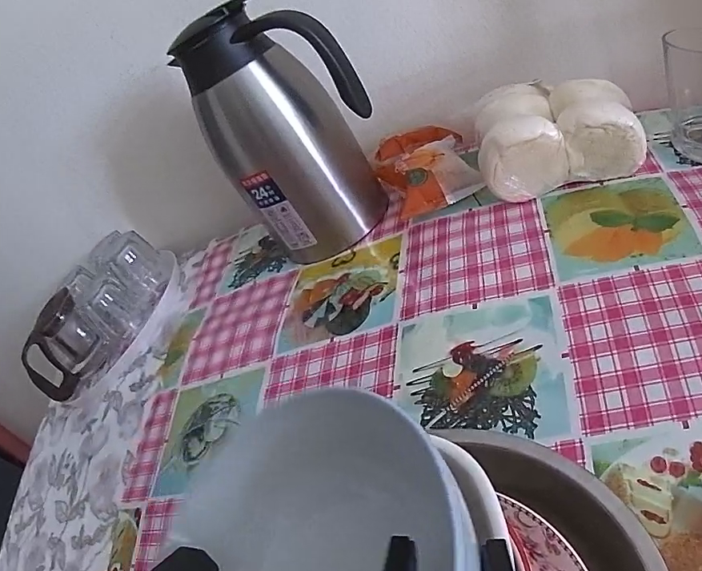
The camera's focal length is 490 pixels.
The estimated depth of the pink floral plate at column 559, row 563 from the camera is 161 millimeters.
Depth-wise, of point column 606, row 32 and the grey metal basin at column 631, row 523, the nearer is the grey metal basin at column 631, row 523.
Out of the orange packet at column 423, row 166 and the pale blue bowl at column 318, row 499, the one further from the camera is the orange packet.
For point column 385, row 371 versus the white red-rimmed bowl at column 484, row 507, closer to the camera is the white red-rimmed bowl at column 484, row 507.
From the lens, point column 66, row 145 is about 640 millimeters away.
